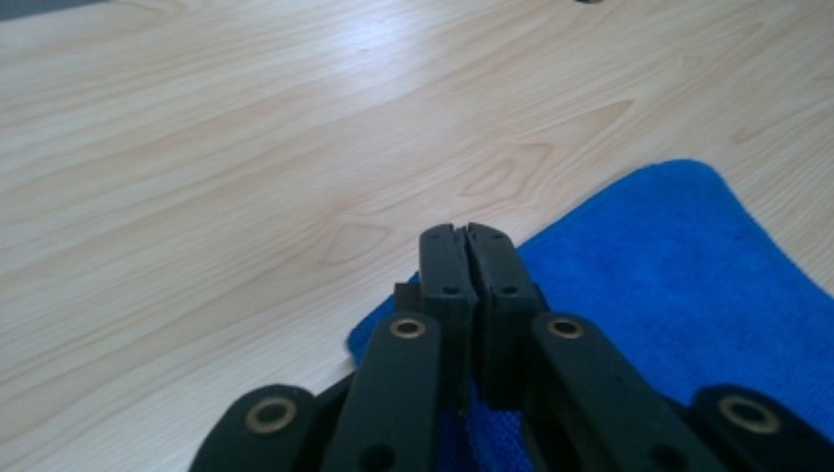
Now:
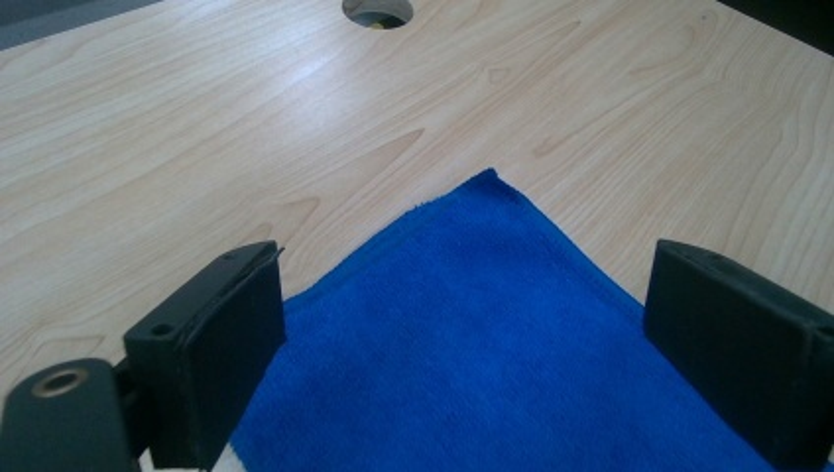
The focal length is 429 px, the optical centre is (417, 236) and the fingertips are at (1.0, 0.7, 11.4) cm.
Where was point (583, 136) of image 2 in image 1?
[776, 131]
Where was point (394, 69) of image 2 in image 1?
[598, 41]
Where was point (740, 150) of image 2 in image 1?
out of view
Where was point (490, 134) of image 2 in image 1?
[692, 115]
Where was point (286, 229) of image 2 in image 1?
[527, 165]
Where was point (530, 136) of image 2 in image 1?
[727, 123]
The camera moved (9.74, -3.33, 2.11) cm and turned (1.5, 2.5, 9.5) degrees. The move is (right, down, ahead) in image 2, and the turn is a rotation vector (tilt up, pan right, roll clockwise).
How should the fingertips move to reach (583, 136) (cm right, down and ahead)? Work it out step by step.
In image 1: (776, 131)
Lens distortion: small
With the camera's turn undone = (776, 131) rotated by (-1.5, -2.5, -9.5) degrees = (723, 92)
Disparity in x = 723 - 583 = 140 px
Pixels from centre = 723 - 417 = 306 px
Depth = (focal length · move right - pixels from centre · move ahead) / disparity = (429 · 9.74 - 306 · 2.11) / 140 = (4178.46 - 645.66) / 140 = 3532.8 / 140 = 25.2 cm
Right of the camera = (x - centre x) · depth / focal length = (583 - 417) · 25.2 / 429 = 9.8 cm
Down from the camera = (y - centre y) · depth / focal length = (136 - 236) · 25.2 / 429 = -5.9 cm
From the fingertips = (right, down, depth) - fingertips = (9.8, -5.9, 25.2) - (1.0, 0.7, 11.4) = (8.8, -6.6, 13.8) cm
Would closing now pinch that exact spot? no
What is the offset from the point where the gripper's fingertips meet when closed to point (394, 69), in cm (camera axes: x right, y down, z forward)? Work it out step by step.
In image 1: (598, 41)
Lens distortion: small
With the camera's turn undone = (598, 41) rotated by (-1.5, -2.5, -9.5) degrees = (542, 32)
Disparity in x = 542 - 394 = 148 px
Pixels from centre = 542 - 417 = 125 px
Depth = (focal length · move right - pixels from centre · move ahead) / disparity = (429 · 9.74 - 125 · 2.11) / 148 = (4178.46 - 263.75) / 148 = 3914.71 / 148 = 26.5 cm
Right of the camera = (x - centre x) · depth / focal length = (394 - 417) · 26.5 / 429 = -1.4 cm
Down from the camera = (y - centre y) · depth / focal length = (69 - 236) · 26.5 / 429 = -10.3 cm
From the fingertips = (right, down, depth) - fingertips = (-1.4, -10.3, 26.5) - (1.0, 0.7, 11.4) = (-2.4, -11.0, 15.1) cm
Would closing now pinch that exact spot? no
